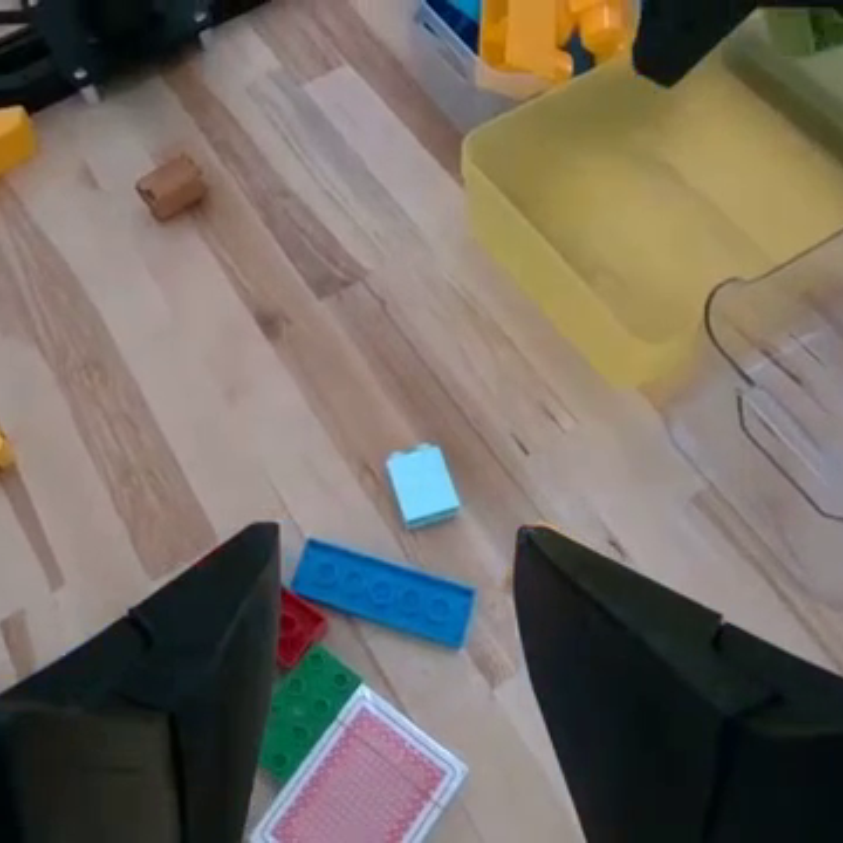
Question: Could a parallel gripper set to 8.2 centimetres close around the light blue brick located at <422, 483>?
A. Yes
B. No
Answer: A. Yes

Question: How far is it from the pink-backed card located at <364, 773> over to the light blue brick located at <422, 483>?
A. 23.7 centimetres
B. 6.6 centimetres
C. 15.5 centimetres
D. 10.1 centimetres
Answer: C. 15.5 centimetres

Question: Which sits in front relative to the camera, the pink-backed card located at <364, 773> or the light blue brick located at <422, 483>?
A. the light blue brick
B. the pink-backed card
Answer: B. the pink-backed card

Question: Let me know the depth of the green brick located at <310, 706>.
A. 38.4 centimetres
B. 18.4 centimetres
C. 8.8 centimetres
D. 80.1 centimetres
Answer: A. 38.4 centimetres

